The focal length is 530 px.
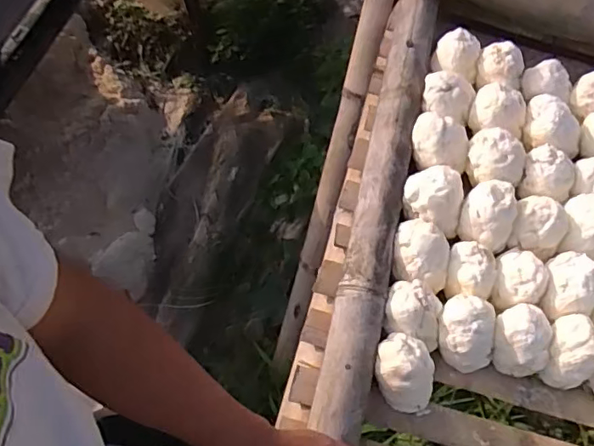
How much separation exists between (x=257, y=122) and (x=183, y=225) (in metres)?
0.36

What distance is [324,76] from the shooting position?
1413mm

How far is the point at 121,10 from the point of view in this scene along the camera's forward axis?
1.58 m

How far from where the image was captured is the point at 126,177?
1450 mm

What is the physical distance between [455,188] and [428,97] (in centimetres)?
14.0

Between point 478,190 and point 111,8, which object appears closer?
point 478,190

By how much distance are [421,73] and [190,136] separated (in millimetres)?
967

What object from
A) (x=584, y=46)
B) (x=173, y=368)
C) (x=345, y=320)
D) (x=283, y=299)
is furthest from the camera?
(x=283, y=299)

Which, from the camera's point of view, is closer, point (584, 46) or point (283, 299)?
point (584, 46)

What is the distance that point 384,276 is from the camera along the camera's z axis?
24.52 inches

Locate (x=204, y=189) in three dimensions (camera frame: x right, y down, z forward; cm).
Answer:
(-25.6, -9.3, 150.6)

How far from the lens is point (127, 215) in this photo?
1.43 m

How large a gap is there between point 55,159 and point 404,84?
104.0 centimetres

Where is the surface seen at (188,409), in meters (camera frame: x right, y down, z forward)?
(-0.097, 0.168, 0.487)

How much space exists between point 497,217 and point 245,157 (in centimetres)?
99.1

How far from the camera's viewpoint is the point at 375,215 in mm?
642

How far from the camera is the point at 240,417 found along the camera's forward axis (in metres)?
0.52

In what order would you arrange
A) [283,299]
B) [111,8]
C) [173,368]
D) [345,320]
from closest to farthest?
[173,368], [345,320], [283,299], [111,8]

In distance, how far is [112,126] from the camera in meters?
1.48

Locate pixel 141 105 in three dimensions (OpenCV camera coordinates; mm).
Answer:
(-439, -331, 1547)

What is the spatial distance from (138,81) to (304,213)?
62.5 centimetres

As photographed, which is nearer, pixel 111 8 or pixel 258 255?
pixel 258 255

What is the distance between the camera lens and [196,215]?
149.9cm
